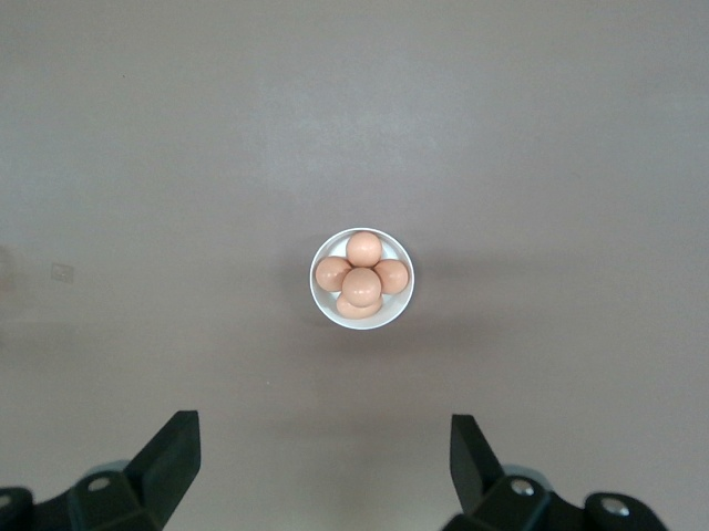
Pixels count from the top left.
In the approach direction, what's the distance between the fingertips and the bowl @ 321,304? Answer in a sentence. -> The forward offset of the bowl @ 321,304 from the gripper's fingertips along the tool axis is 341 millimetres.
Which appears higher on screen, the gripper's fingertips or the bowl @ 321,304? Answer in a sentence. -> In the camera image, the bowl @ 321,304 appears higher than the gripper's fingertips.
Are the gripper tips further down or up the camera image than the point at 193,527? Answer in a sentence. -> The gripper tips are further up in the camera image.
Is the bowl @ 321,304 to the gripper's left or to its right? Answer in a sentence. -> Compared with the jaws, the bowl @ 321,304 is off to the left.
